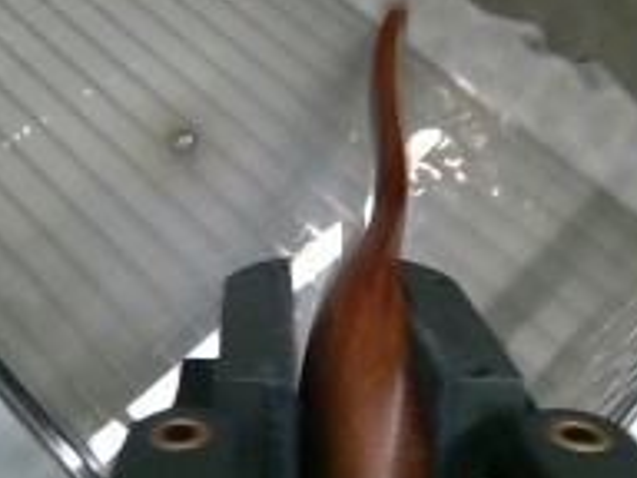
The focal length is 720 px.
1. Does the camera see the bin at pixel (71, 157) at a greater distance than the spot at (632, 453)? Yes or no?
yes
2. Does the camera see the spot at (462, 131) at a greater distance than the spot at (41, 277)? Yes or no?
yes
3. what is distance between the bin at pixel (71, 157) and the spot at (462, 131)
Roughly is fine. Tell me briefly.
Somewhere around 112 mm.
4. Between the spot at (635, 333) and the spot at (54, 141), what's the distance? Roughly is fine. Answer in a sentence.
The distance is about 165 mm.
